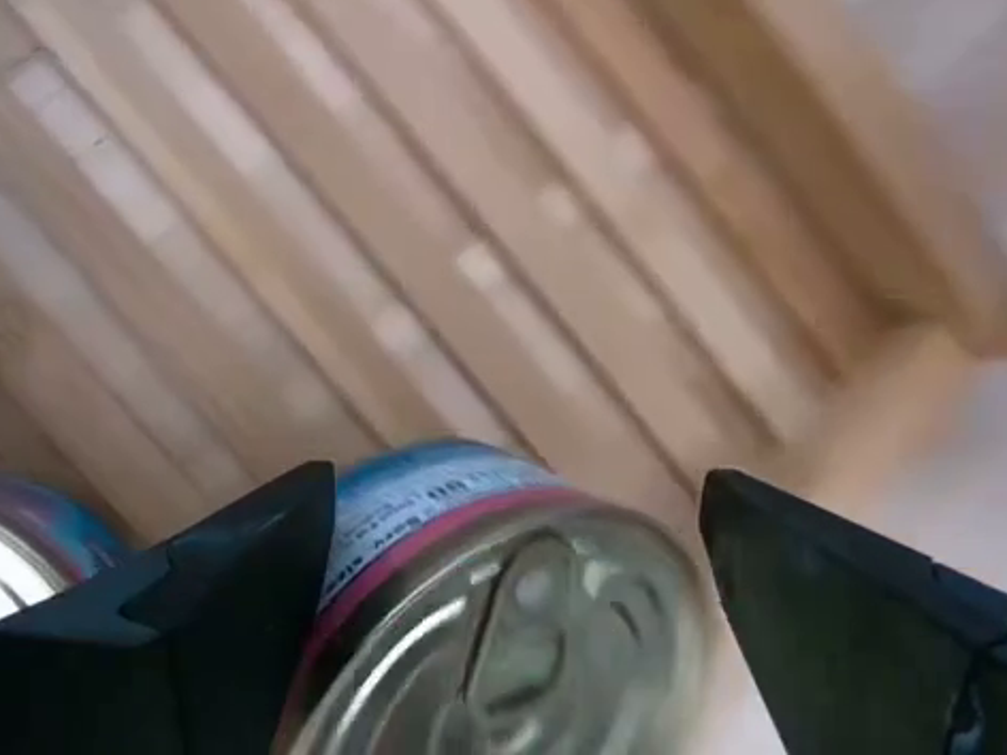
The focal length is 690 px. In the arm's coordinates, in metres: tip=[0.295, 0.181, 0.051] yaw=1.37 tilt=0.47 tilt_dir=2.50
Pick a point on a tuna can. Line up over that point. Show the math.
Tuna can: pixel (461, 593)
Spot straight below the gripper: (509, 497)
Offset right in the picture ≈ -0.011 m
Offset up in the picture ≈ -0.012 m
Picture right, in the arm's axes = (cos(yaw), sin(yaw)) = (cos(1.37), sin(1.37)) = (0.199, 0.980)
Picture up, in the arm's axes = (-sin(yaw), cos(yaw)) = (-0.980, 0.199)
Move = offset right · picture right + offset up · picture up = -0.011 · (0.199, 0.980) + (-0.012) · (-0.980, 0.199) = (0.010, -0.013) m
Goal = tip + move = (0.295, 0.181) + (0.010, -0.013) = (0.305, 0.168) m
Length of the move = √(0.010² + (-0.013)²) = 0.016 m
Already lined up (within 0.02 m)? 0.016 < 0.02, so yes
